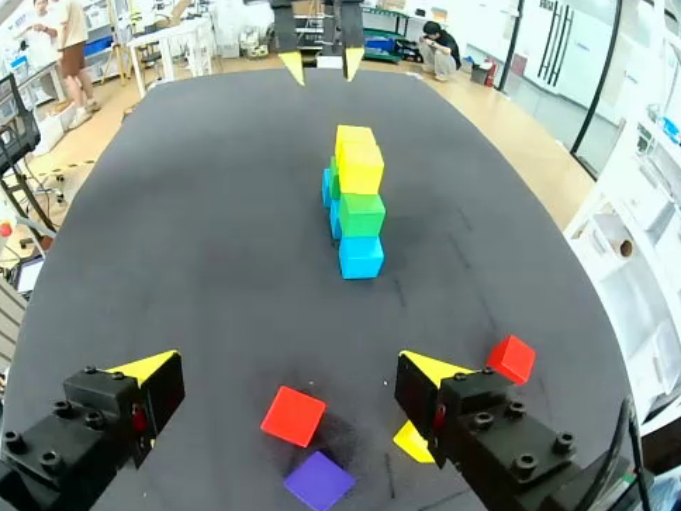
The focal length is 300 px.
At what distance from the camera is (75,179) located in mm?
1407

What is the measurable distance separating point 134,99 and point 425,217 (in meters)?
3.34

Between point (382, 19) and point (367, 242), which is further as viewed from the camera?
point (382, 19)

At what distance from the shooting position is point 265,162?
35.2cm

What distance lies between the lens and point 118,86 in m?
2.56

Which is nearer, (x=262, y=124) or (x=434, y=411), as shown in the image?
(x=434, y=411)

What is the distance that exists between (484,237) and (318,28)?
3.56m

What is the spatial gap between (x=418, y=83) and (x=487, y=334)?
2.086 feet

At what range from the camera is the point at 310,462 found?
5.45 inches

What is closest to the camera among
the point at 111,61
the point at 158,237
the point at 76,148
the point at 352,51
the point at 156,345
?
the point at 156,345

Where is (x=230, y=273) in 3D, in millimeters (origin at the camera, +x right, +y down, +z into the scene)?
(-95, 16, 246)

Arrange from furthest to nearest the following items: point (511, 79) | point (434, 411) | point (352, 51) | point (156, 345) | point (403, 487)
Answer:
1. point (511, 79)
2. point (352, 51)
3. point (156, 345)
4. point (403, 487)
5. point (434, 411)

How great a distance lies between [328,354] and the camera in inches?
8.43

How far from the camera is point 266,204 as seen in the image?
11.97 inches

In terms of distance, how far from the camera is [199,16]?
6.116 ft

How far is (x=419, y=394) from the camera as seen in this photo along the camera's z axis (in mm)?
88

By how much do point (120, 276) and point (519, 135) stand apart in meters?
3.26

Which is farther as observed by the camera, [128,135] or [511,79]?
[511,79]

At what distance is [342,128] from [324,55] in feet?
8.51

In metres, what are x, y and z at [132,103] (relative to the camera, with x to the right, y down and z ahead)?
(-2.038, -1.562, 2.170)

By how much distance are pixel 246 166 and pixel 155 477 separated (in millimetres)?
340

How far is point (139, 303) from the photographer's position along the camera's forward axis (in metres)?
0.21

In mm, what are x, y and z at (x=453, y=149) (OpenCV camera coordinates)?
(186, -167, 434)
